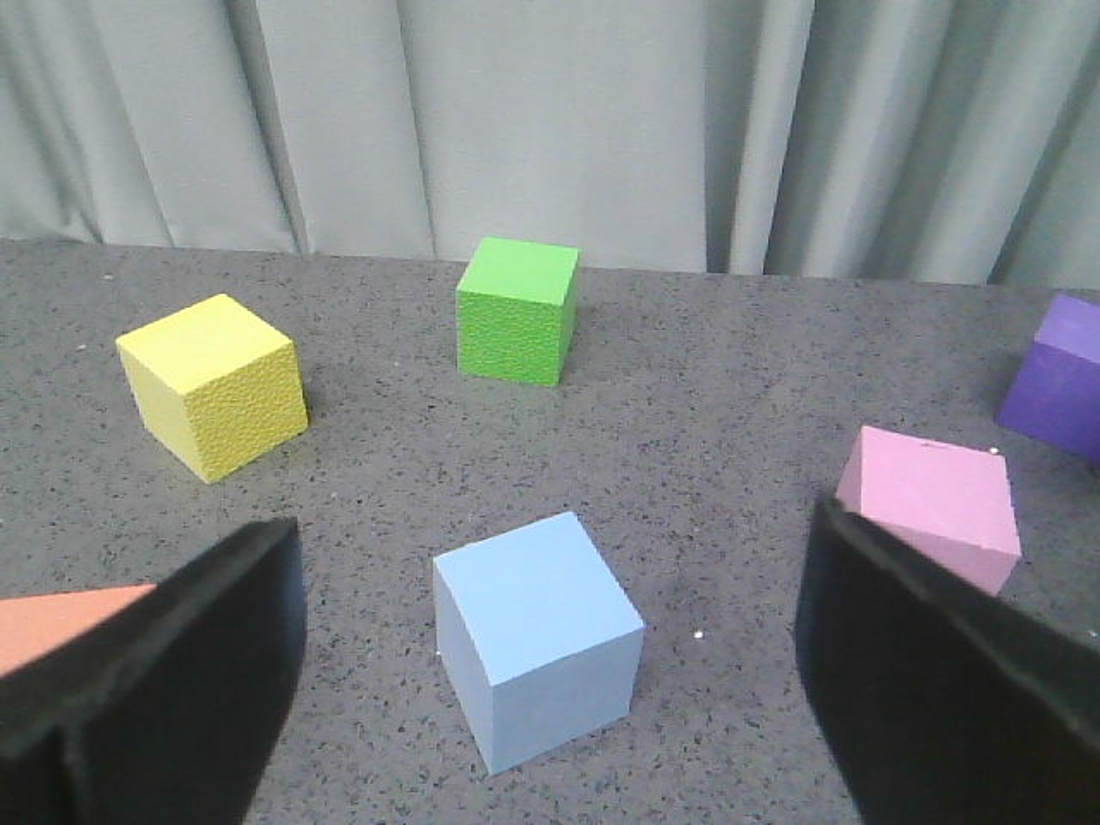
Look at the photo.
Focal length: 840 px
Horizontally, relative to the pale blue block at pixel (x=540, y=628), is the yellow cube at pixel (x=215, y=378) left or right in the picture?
left
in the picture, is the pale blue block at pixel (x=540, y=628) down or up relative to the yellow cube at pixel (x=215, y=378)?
down
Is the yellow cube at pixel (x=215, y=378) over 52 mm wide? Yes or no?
yes
